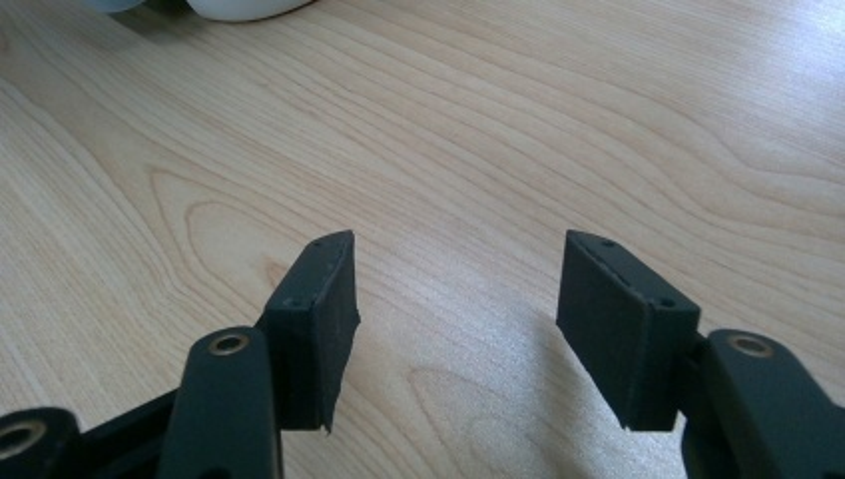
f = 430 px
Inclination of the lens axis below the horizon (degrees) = 58
